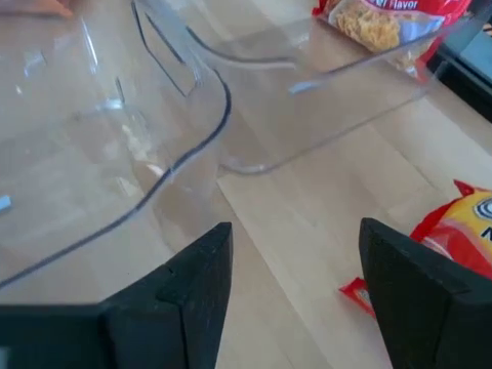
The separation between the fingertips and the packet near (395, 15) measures 10.6 in.
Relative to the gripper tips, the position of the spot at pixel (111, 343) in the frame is lower.
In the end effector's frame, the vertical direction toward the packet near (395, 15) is up.
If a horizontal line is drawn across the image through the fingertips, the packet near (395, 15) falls above it.
